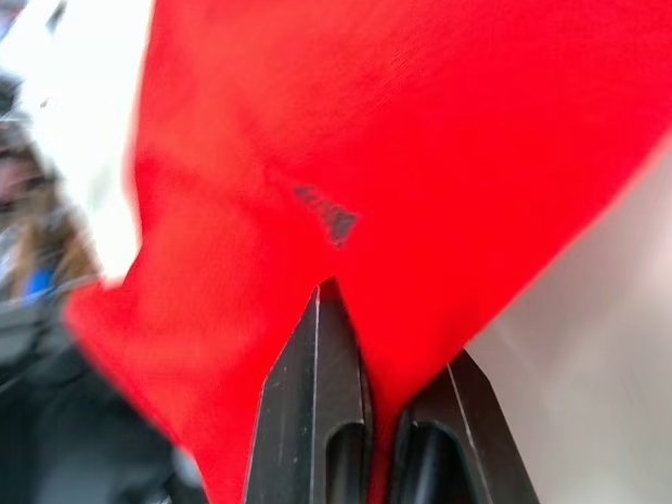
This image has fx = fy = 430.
Q1. Give the 3D distance separating the spot at column 414, row 383 and the spot at column 413, row 315. Give it in cm. Just the number.
A1. 1.1

Q2. how far the spot at column 648, row 307 from the spot at column 460, row 369
Give it in cm. Just the number.
A2. 4.0

Q3. Give the depth of the spot at column 583, row 341 relative to the camera. Give it in cm. Just the number.
A3. 8.0

Q4. What's the camera's distance to the spot at column 610, row 470? Give it in cm. Just the number.
A4. 8.0

Q5. what depth is the spot at column 362, row 387 at
Give it in cm. Just the number.
A5. 6.1

Q6. From this vantage point, how far off is the spot at column 648, row 307? Give it in cm. Just the number.
A6. 7.5

Q7. What's the z-distance of the spot at column 460, row 369 from the camera? Give it in cm. Just the number.
A7. 6.3

Q8. What is the distance between the camera and the spot at column 413, row 315? Give it in cm. Just the number.
A8. 6.7

